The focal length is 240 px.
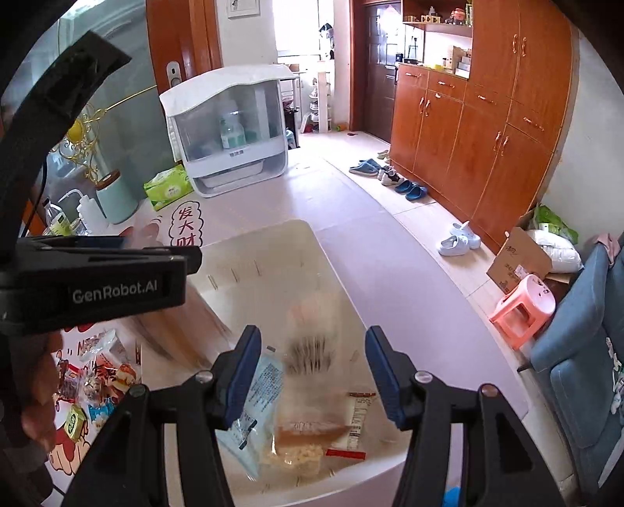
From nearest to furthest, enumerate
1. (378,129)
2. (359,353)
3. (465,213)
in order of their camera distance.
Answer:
(359,353) < (465,213) < (378,129)

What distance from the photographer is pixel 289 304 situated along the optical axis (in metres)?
0.338

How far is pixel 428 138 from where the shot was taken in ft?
4.941

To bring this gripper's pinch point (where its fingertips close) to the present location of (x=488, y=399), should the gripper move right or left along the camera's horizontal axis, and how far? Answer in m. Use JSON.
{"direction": "right", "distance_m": 0.058}

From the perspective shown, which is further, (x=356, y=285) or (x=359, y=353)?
(x=356, y=285)

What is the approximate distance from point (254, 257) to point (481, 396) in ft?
1.071

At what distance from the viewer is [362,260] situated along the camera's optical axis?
1.284ft

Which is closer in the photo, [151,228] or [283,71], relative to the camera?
[283,71]

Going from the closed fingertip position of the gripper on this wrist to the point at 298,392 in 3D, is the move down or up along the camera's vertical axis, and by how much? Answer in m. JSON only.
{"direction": "down", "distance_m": 0.098}

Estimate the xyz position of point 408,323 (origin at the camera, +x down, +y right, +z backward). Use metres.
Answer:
(0.078, 0.135, -0.314)

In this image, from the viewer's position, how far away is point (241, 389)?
0.257ft

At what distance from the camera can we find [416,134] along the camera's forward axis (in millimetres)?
1593

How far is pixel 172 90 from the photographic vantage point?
1.077 feet

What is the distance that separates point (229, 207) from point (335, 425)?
478mm

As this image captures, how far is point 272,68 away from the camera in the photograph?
1.269 ft

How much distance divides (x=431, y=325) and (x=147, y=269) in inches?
13.44

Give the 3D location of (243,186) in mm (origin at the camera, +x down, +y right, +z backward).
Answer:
(-207, -174, -561)

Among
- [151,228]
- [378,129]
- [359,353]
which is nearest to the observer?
[359,353]

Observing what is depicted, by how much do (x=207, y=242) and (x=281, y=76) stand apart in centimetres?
39.1

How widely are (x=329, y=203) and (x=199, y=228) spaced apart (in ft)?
0.943

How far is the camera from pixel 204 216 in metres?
0.494

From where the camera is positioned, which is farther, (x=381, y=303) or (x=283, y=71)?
(x=283, y=71)

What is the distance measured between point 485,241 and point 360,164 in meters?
1.289

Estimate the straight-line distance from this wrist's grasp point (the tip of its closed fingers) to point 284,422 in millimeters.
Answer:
144

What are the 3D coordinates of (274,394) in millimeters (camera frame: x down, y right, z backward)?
(135, -41, -228)

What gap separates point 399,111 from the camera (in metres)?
1.621

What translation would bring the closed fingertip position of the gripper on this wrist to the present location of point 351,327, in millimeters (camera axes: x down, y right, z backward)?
(29, 43, -129)
